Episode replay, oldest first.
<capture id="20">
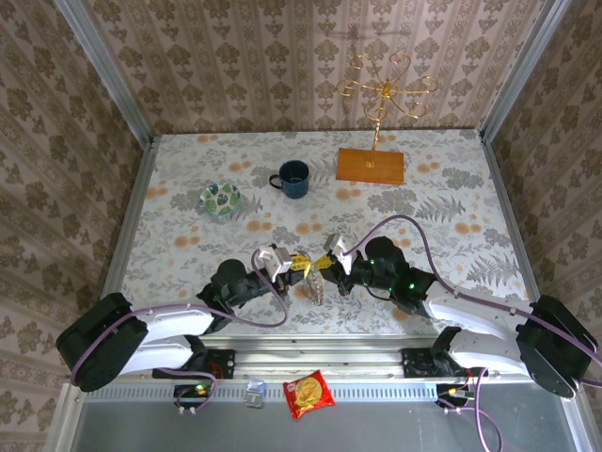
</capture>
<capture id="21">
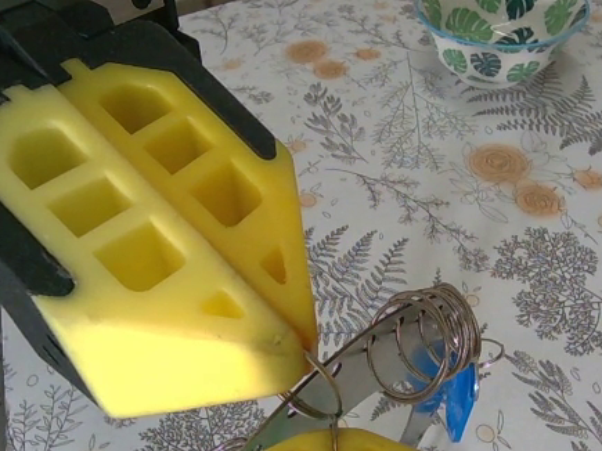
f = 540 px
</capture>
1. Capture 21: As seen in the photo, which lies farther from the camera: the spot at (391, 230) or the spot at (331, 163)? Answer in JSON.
{"estimate": "spot at (331, 163)"}
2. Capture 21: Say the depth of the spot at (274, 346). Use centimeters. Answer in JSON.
{"estimate_cm": 8.3}
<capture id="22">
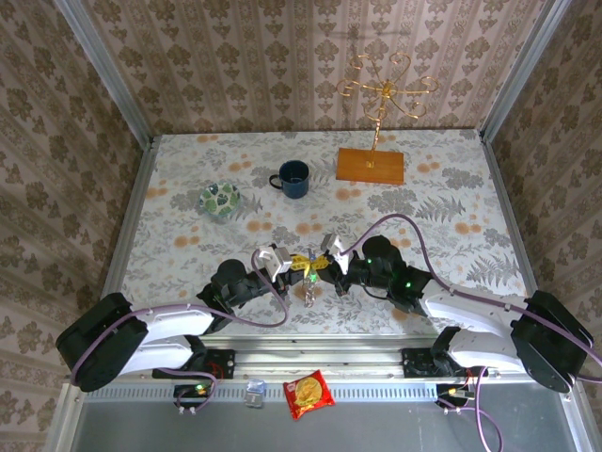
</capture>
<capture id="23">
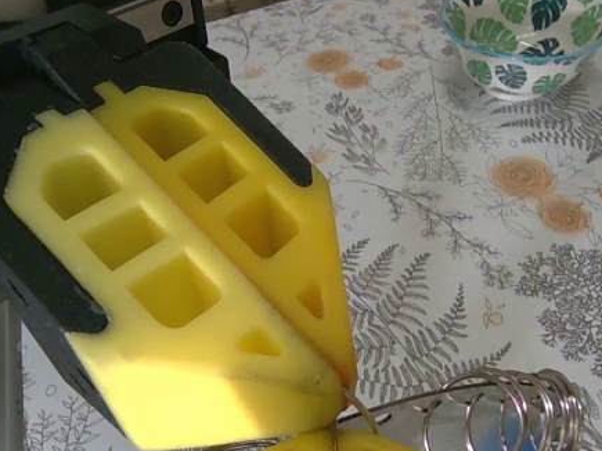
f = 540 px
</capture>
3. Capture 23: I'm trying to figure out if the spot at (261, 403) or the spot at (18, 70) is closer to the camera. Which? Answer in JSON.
{"estimate": "spot at (261, 403)"}
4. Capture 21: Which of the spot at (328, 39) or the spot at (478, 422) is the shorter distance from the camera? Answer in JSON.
{"estimate": "spot at (478, 422)"}
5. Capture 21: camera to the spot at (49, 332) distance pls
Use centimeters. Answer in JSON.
{"estimate_cm": 8.1}
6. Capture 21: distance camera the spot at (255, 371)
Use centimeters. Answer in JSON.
{"estimate_cm": 8.4}
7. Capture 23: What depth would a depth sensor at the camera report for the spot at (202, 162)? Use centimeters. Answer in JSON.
{"estimate_cm": 9.6}
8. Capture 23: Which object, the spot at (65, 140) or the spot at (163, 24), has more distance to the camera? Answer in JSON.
{"estimate": "spot at (163, 24)"}
